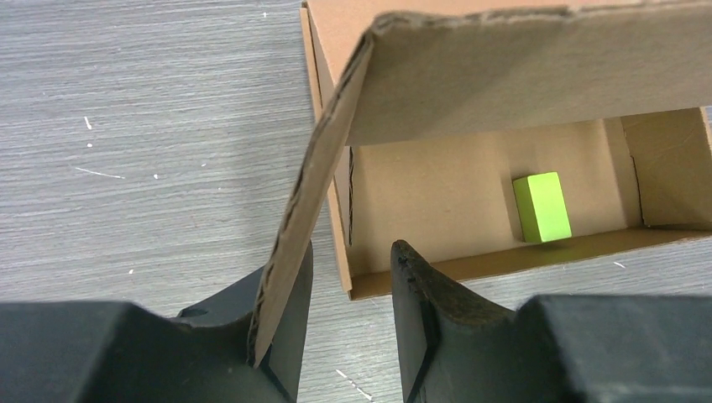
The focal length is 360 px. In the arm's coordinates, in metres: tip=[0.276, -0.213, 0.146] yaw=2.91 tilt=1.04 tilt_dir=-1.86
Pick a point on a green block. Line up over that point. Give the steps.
Green block: pixel (537, 188)
Where the gripper would land: (340, 252)
Gap right in the picture: about 0.147 m
Gap up in the picture: about 0.047 m
Picture right, in the arm's axes = (cos(yaw), sin(yaw)) = (cos(2.91), sin(2.91)) = (-0.973, 0.230)
Picture up, in the arm's axes = (-sin(yaw), cos(yaw)) = (-0.230, -0.973)
Move = gap right * picture right + gap up * picture up = 0.147 * (-0.973, 0.230) + 0.047 * (-0.230, -0.973) = (-0.154, -0.012) m
New position = tip + move = (0.276, -0.213) + (-0.154, -0.012) = (0.122, -0.225) m
Distance to move = sqrt((-0.154)^2 + (-0.012)^2) = 0.154 m
Already lined up (within 0.02 m)? 0.154 >= 0.02, so no
